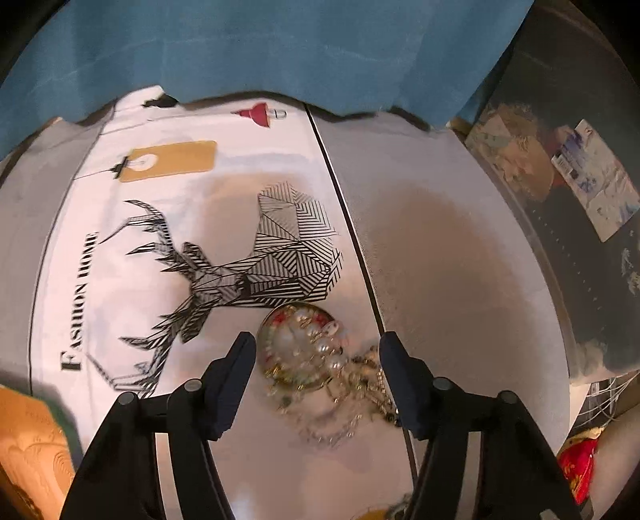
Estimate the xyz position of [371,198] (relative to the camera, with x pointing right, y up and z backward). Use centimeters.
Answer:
(5.6, 7.8, -25.0)

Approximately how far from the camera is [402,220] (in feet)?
0.81

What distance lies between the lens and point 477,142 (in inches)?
15.55

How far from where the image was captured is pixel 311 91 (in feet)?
0.85

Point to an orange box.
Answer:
[28, 452]

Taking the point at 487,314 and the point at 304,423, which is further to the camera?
the point at 487,314

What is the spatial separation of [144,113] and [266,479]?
1.467ft

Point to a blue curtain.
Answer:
[279,48]

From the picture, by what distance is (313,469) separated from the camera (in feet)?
0.41

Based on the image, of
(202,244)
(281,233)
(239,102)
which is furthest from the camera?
(239,102)

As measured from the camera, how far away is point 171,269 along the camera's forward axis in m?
0.16

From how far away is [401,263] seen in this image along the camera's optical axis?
0.22 m

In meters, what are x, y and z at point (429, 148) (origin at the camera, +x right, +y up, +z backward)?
(0.190, 0.210, -0.353)

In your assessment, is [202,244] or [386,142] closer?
[202,244]

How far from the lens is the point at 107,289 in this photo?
0.14 m

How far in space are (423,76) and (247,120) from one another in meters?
0.28

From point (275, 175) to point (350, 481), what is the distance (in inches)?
10.76

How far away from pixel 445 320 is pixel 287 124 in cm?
29.7

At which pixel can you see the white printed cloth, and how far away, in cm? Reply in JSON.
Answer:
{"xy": [119, 303], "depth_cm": 14.0}

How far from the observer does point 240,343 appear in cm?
9.8
